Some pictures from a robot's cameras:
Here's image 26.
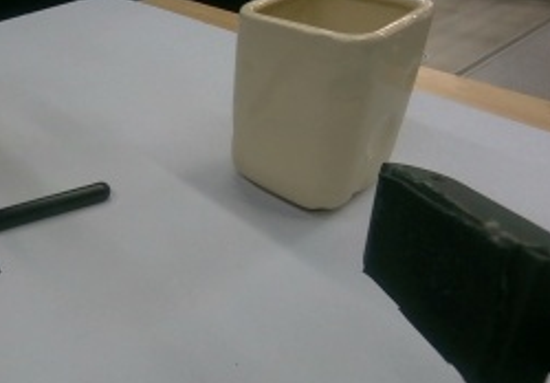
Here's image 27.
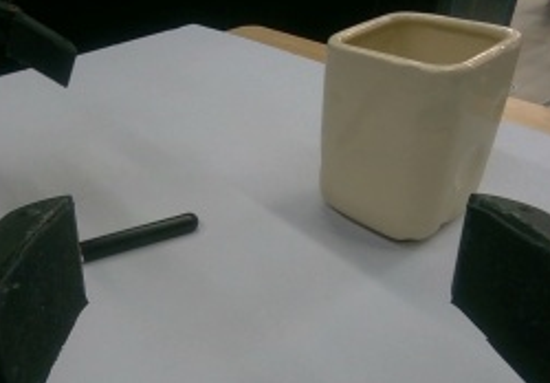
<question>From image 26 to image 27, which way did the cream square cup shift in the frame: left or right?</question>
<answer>Right.</answer>
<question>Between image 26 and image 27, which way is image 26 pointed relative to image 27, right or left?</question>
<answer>Right.</answer>
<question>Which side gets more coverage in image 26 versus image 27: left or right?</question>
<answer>Right.</answer>
